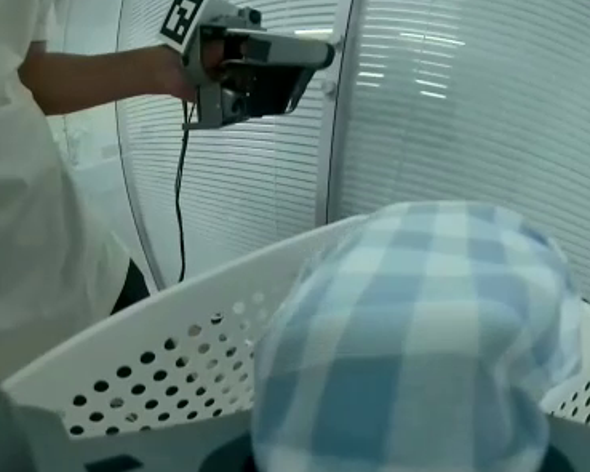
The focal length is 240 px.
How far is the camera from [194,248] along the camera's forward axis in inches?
41.12

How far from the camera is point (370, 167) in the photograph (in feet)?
1.822

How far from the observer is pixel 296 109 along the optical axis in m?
0.597

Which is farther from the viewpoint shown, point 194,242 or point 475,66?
point 194,242

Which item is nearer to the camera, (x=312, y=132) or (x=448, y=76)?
(x=448, y=76)

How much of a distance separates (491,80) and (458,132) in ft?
0.427

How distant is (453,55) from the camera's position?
37.1cm

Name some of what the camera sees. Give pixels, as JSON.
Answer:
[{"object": "checked cloth", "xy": [410, 362]}, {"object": "basket wall", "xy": [152, 356]}]

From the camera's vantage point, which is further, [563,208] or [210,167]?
[210,167]

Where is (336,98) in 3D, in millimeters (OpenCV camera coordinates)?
(76, -308, 515)

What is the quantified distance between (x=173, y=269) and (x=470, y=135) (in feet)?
4.248

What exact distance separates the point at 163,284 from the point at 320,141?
46.96 inches

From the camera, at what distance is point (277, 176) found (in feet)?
2.297

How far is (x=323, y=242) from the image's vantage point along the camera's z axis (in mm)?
197

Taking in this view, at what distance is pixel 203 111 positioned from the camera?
0.867 ft

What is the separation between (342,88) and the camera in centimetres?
51.0

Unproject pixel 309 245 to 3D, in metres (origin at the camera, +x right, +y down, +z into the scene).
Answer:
(0.011, 0.007, 0.191)

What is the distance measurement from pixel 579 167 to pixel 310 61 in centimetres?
57.2
